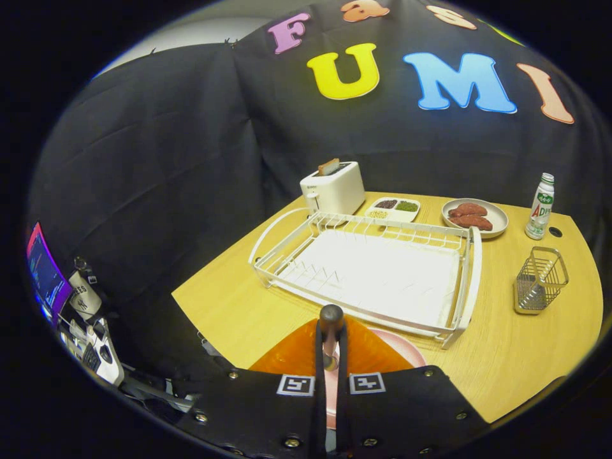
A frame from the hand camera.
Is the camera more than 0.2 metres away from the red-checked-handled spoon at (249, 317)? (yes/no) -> no red-checked-handled spoon in view
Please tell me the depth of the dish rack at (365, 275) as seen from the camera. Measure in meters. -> 0.400 metres
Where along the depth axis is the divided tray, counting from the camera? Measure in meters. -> 0.618 metres
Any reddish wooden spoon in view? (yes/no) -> no
